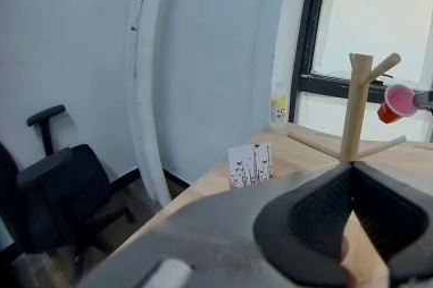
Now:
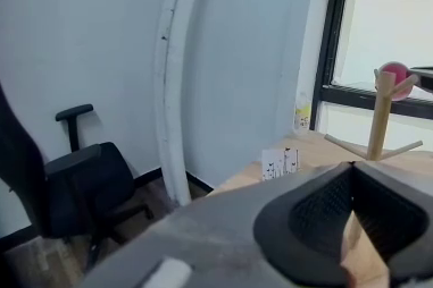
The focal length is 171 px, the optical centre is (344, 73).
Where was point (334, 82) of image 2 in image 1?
[314, 71]
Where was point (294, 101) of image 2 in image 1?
[270, 92]
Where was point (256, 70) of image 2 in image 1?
[229, 60]
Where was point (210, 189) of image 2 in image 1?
[188, 186]
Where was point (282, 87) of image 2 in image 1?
[257, 78]
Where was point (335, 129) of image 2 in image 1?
[315, 121]
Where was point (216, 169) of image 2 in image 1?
[193, 165]
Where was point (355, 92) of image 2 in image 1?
[335, 81]
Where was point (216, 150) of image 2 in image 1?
[193, 146]
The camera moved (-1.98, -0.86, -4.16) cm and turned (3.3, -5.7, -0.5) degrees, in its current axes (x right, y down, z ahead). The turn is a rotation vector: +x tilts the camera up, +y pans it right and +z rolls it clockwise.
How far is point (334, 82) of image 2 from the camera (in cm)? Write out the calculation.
Same point in image 1: (314, 71)
Lens distortion: small
Without the rotation = (314, 71) rotated by (-3.3, 5.7, 0.5) degrees = (331, 81)
Parallax in x = 331 − 334 = -3 px, too small to triangulate
Depth ≈ 108.0 cm
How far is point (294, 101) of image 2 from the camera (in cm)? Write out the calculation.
Same point in image 1: (270, 92)
Lens distortion: small
Without the rotation = (270, 92) rotated by (-3.3, 5.7, 0.5) degrees = (289, 101)
Parallax in x = 289 − 294 = -5 px, too small to triangulate
Depth ≈ 75.0 cm
